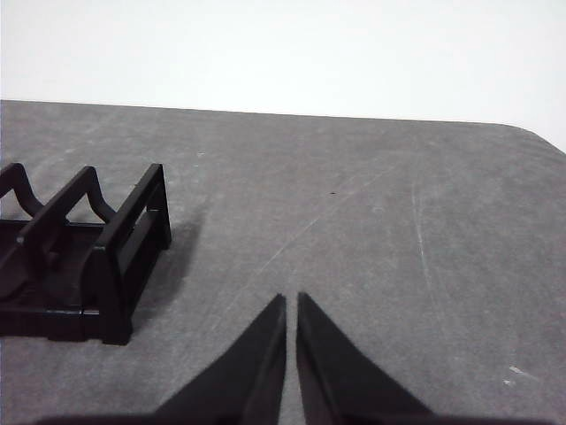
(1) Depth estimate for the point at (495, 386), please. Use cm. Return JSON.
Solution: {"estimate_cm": 25}
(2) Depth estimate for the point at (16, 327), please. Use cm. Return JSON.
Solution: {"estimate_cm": 26}
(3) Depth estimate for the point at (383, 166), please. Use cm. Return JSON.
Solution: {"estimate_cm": 53}
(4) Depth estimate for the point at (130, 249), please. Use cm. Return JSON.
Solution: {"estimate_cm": 28}
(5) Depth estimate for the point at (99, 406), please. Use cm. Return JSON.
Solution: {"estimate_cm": 23}
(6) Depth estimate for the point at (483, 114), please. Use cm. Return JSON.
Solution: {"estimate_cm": 71}
